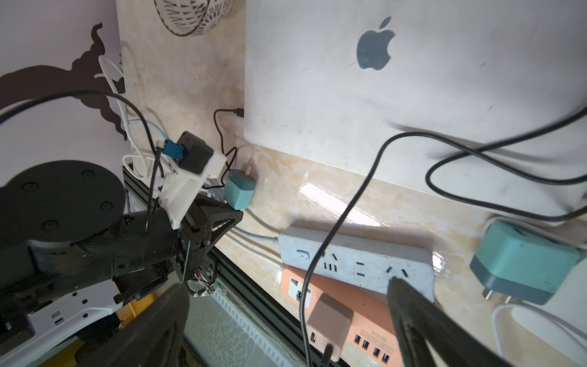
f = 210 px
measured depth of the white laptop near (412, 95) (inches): 6.8
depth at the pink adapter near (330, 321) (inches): 8.8
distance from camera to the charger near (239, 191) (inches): 11.5
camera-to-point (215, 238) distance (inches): 11.5
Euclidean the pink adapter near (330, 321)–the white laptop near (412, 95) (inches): 8.9
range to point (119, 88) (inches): 19.4
